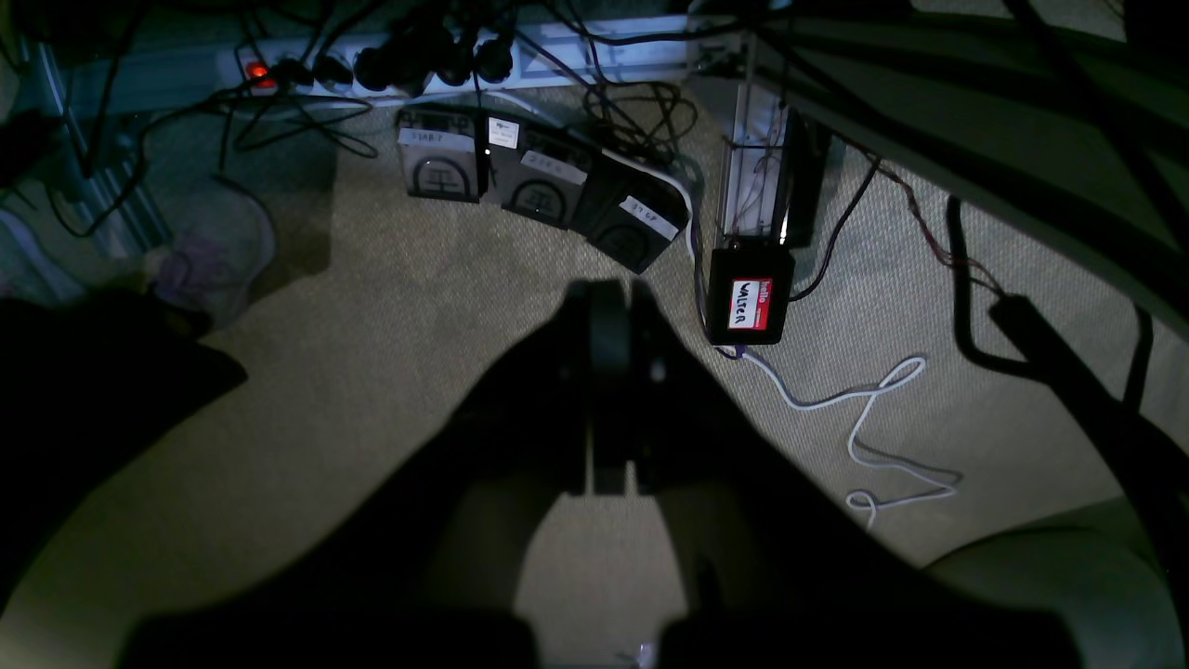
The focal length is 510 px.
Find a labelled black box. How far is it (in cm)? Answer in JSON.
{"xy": [751, 296], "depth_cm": 71.9}
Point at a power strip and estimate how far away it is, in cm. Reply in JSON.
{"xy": [337, 88], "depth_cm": 58.2}
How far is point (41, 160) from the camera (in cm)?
64.9
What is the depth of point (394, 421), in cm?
93.5
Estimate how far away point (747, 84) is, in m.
0.579
